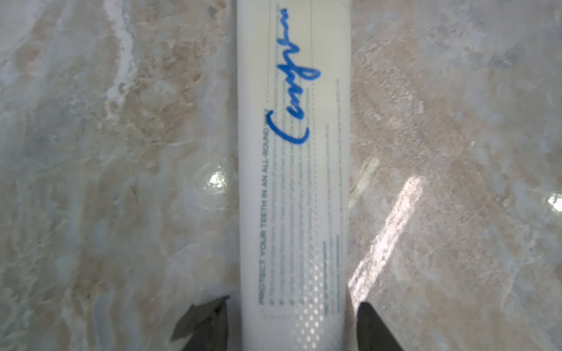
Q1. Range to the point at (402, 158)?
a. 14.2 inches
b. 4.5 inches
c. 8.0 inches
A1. b

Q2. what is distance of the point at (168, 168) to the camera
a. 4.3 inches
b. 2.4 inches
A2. a

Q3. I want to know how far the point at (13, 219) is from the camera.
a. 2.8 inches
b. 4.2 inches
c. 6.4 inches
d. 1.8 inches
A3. b

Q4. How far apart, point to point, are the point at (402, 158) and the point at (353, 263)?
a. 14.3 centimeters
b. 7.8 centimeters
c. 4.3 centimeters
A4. c

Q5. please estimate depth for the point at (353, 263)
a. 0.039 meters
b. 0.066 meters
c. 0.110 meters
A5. c

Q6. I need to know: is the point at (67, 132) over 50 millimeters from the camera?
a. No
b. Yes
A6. b

